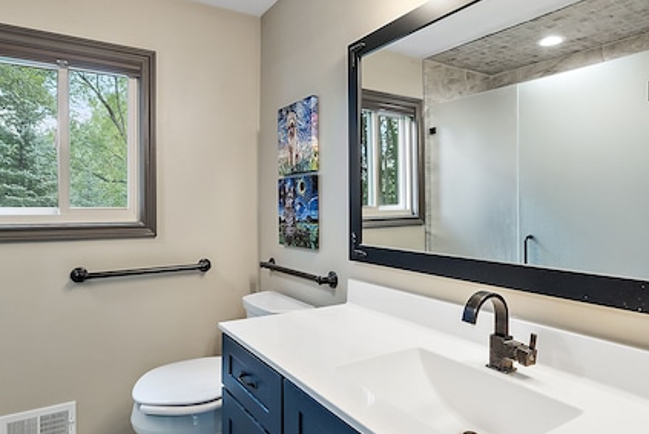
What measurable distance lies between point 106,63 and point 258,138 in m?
0.86

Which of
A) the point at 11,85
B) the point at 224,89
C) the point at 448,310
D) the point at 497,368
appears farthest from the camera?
the point at 224,89

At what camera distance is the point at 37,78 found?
199 centimetres

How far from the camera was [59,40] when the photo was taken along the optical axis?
1.94 meters

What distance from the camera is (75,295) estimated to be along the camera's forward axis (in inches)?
79.2

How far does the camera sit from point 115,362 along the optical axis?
2102 mm

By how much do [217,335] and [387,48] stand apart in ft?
5.64

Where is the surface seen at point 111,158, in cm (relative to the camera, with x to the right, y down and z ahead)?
(-110, -30, 216)

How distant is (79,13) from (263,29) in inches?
37.1

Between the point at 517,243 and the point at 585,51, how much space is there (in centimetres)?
49

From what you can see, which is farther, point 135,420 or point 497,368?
point 135,420

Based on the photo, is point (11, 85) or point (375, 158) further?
point (11, 85)

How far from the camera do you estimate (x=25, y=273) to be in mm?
1902

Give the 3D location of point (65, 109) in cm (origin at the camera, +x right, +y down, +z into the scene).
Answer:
(-127, -53, 204)

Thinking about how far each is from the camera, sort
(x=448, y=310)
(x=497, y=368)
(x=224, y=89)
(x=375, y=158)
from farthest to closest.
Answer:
1. (x=224, y=89)
2. (x=375, y=158)
3. (x=448, y=310)
4. (x=497, y=368)

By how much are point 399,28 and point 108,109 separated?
155cm

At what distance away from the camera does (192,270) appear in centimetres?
228

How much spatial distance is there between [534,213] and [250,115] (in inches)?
69.8

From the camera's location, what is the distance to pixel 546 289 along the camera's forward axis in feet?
3.42

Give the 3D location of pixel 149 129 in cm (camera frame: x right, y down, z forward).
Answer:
(-89, -45, 214)

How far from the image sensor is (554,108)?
1.04 m

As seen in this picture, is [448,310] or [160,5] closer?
[448,310]

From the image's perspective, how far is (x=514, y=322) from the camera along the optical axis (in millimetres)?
1084
